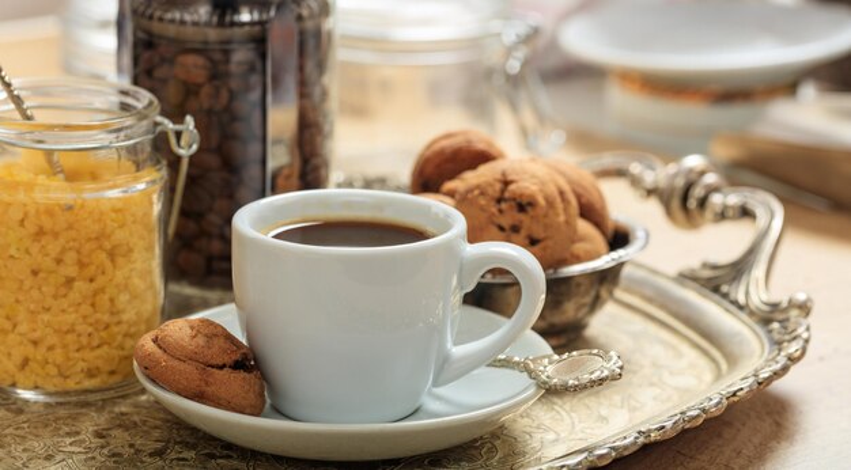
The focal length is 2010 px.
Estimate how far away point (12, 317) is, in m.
0.664
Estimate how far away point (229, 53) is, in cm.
74.1
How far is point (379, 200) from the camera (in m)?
0.668
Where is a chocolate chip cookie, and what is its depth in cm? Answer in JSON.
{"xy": [518, 207], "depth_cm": 69.7}
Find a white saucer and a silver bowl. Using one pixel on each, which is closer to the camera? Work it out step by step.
White saucer: pixel (378, 439), depth ≈ 61.5 cm
Silver bowl: pixel (567, 288), depth ≈ 71.6 cm
Comparison: 61.5 < 71.6
Closer: white saucer
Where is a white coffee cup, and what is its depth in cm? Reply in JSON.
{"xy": [366, 303], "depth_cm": 61.9}
